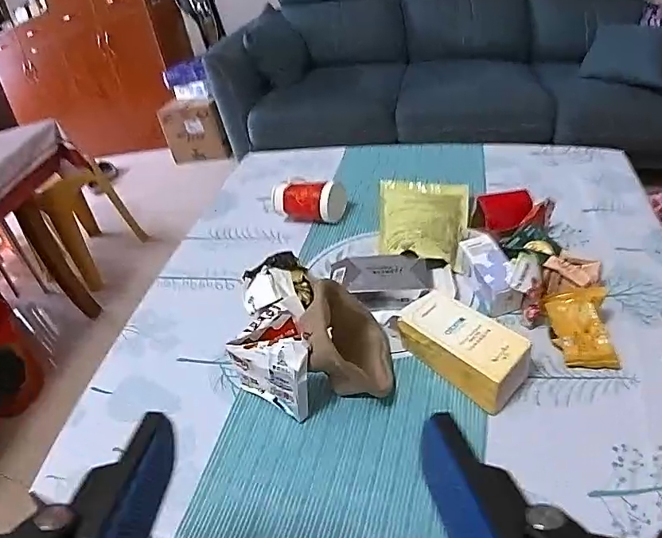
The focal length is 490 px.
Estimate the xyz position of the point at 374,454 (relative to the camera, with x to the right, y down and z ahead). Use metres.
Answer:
(0.036, 0.147, 0.370)

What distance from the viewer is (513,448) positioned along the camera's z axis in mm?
350

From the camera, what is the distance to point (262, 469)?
1.227 feet

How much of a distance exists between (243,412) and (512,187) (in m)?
0.461

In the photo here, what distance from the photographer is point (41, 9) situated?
2.278m

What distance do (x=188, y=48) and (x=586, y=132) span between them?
2.171 m

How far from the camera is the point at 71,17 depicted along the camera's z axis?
222.8cm

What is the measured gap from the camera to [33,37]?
2346mm

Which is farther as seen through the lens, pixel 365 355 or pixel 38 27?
pixel 38 27

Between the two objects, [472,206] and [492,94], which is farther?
[492,94]

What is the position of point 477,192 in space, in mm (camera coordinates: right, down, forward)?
(201, -106, 640)

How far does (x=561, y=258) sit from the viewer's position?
0.468m

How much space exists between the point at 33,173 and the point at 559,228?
49.03 inches

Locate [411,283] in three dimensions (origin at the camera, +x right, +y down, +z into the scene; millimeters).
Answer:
(82, 15, 490)

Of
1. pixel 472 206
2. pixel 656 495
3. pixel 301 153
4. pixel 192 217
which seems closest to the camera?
pixel 656 495

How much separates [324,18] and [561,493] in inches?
86.03

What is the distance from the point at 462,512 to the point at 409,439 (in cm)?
29.6

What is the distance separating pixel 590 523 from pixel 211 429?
1.078ft

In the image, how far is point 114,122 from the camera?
2670 mm

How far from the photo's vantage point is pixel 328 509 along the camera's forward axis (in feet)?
1.107

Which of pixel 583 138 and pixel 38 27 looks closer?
pixel 583 138

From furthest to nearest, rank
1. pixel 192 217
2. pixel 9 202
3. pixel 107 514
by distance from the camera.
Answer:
pixel 192 217 → pixel 9 202 → pixel 107 514

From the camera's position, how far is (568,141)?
60.21 inches
